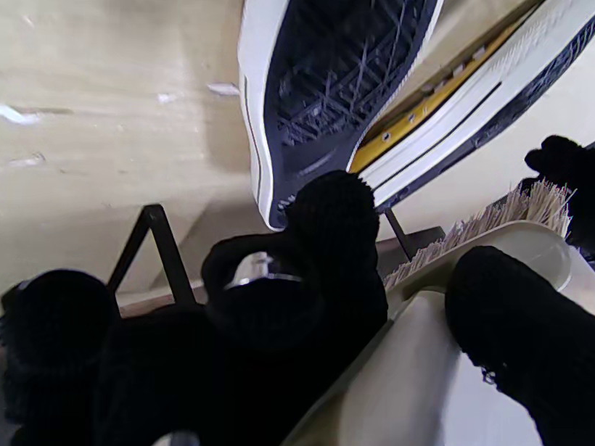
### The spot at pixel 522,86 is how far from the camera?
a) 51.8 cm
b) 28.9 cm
b

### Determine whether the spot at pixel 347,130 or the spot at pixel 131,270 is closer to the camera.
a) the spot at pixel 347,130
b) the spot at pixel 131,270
a

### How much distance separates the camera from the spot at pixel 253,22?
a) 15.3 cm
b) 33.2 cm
a

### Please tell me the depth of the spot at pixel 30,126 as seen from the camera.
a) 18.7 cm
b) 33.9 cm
a

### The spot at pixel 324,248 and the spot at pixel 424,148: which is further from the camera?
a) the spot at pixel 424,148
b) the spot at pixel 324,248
a

